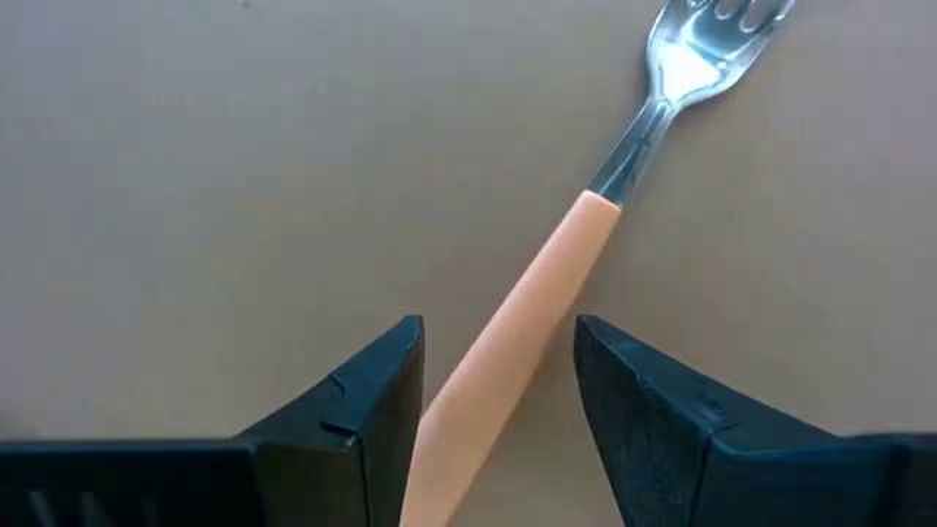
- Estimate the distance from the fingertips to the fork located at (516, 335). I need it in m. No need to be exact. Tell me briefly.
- Looks like 0.01 metres.
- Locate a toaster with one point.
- No toaster in view, so I can't say.
